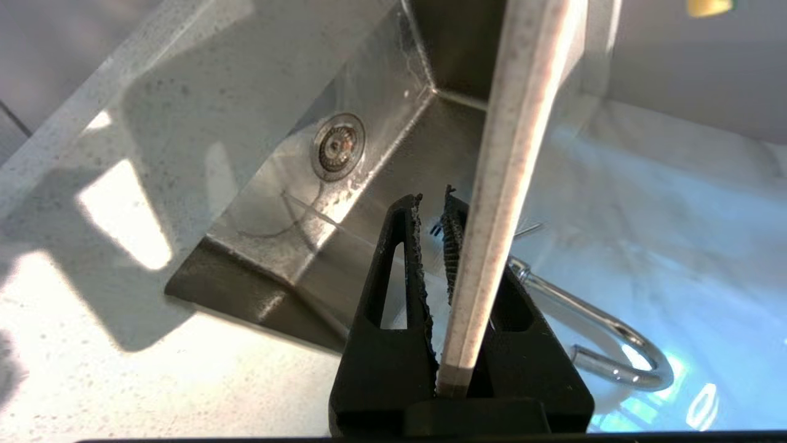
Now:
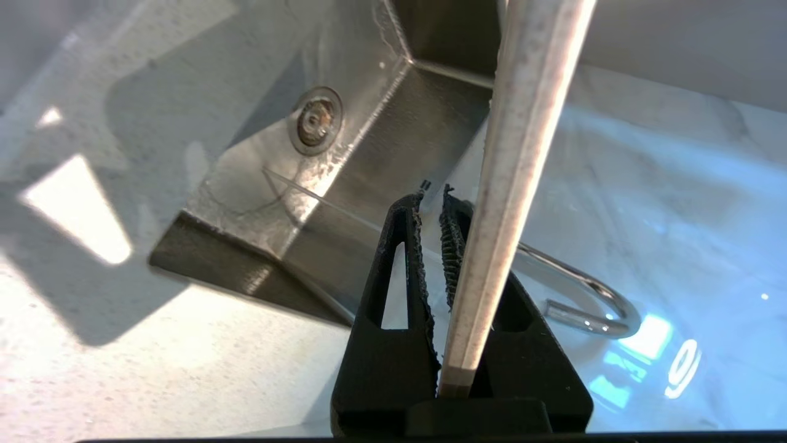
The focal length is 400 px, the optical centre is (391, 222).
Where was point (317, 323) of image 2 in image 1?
[330, 357]
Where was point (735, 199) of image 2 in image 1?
[771, 244]
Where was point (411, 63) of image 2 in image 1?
[434, 92]
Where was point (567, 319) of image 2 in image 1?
[596, 367]
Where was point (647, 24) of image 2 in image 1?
[677, 63]
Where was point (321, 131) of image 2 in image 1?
[342, 157]
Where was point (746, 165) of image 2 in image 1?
[783, 210]
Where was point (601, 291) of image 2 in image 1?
[630, 337]
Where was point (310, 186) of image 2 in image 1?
[328, 212]
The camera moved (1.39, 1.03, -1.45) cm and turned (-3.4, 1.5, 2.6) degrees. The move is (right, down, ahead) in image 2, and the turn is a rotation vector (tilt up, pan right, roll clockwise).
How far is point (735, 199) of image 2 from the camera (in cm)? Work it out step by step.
Same point in image 1: (771, 244)
Lens distortion: too large to triangulate
Estimated depth ≈ 61.6 cm
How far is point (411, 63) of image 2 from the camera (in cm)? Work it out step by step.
Same point in image 1: (434, 92)
Lens distortion: small
Corrected for the turn = (434, 92) rotated by (3.4, -1.5, -2.6) degrees = (418, 64)
Disparity in x = 418 - 411 = 7 px, too small to triangulate
Estimated depth ≈ 77.0 cm
